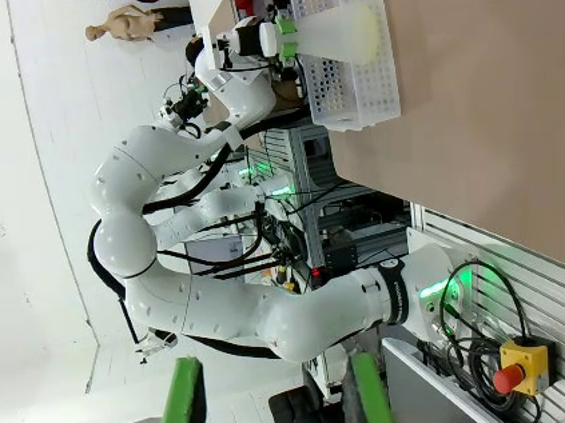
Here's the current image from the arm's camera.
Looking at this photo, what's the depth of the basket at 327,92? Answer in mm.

868

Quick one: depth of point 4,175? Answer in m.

3.975

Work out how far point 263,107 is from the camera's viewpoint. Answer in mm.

895

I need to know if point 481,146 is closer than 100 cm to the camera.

yes

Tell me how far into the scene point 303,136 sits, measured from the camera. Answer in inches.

73.9

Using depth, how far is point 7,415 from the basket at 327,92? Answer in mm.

4107

